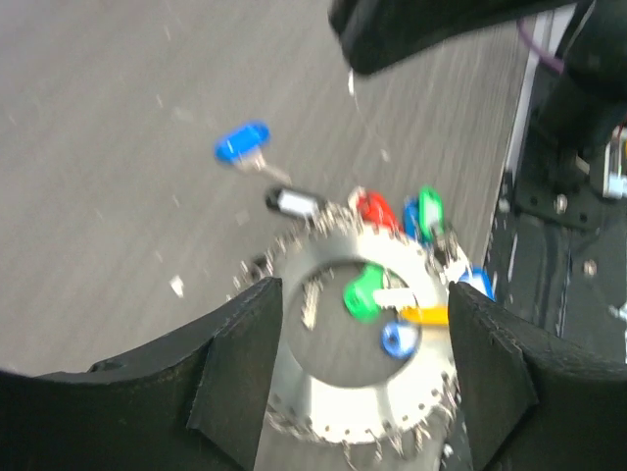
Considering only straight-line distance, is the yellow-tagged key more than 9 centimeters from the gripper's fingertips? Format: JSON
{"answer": true}
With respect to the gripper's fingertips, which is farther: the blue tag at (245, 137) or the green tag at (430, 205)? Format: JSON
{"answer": "blue tag"}
